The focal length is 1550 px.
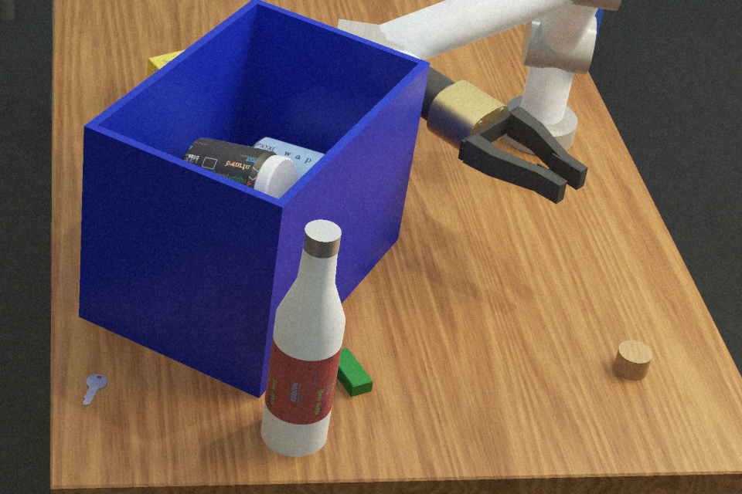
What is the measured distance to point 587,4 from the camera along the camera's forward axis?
1.627 m

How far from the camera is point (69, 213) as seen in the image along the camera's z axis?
161.8 cm

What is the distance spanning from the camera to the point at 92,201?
1.402 m

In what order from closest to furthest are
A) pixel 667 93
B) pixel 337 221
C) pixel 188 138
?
1. pixel 337 221
2. pixel 188 138
3. pixel 667 93

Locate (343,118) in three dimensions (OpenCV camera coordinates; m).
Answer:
(-0.028, -0.133, 1.599)

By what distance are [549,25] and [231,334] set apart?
1.813 feet

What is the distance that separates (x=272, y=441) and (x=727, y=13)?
2.465 m

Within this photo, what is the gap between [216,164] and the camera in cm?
147.6

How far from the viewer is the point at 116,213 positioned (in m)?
1.396

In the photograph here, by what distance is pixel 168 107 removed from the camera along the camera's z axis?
1477mm

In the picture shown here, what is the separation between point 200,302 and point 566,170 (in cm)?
39.7

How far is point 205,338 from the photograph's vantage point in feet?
4.679

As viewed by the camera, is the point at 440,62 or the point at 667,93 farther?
the point at 667,93

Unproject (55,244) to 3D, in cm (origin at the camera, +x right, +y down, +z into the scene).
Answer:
(-32.1, -0.3, 157.4)

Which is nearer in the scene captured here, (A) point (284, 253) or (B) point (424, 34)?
(A) point (284, 253)

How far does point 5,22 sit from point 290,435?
1.955 meters

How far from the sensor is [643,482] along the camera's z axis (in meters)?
1.430

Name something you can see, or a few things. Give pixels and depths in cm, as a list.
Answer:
- block [352, 374]: 145.5 cm
- key [93, 387]: 141.1 cm
